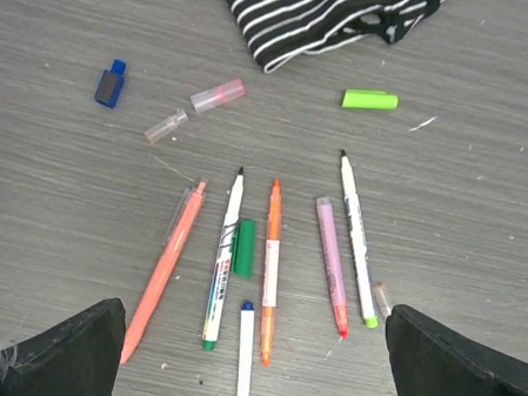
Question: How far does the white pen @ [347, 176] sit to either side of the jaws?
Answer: Looks like 0.068 metres right.

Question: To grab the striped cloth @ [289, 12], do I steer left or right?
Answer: The striped cloth? right.

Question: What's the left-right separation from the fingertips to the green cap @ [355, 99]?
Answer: Looks like 0.073 metres right.

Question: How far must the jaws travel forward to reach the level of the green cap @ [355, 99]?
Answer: The green cap @ [355, 99]: 0.222 metres.

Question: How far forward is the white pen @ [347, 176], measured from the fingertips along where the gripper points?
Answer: 0.181 metres ahead.

